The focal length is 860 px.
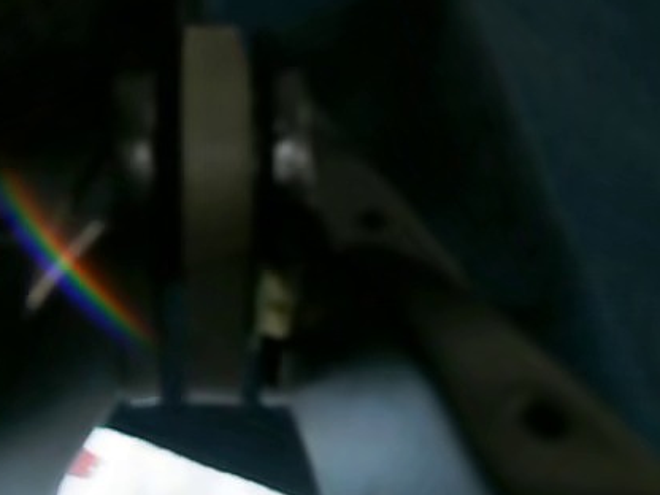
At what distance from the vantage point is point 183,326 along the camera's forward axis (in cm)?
10.3

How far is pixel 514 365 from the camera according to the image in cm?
7.4

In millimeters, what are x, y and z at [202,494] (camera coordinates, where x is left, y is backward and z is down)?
(23, -155, 43)

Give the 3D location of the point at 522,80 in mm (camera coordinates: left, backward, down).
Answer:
(-37, -174, -33)

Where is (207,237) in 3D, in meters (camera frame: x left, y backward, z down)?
(0.014, -0.098, -0.001)

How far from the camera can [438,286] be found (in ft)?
0.27

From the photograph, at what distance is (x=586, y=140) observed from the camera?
0.18 metres

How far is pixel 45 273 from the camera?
0.08 metres

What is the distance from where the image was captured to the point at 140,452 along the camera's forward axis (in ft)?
0.49

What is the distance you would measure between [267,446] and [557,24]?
3.97 inches

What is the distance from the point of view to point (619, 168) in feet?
0.62

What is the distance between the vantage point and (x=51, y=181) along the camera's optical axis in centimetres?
9.0

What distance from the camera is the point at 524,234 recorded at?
0.18 meters
